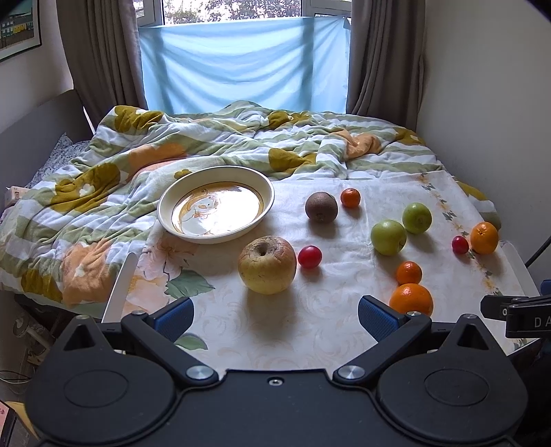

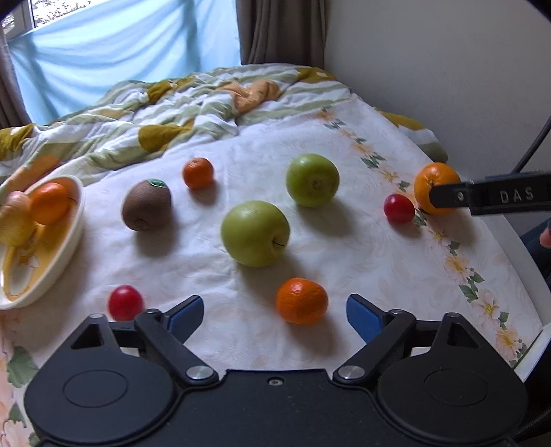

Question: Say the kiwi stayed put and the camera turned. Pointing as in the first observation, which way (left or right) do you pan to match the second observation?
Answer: Right

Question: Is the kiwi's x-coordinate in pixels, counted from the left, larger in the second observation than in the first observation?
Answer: No

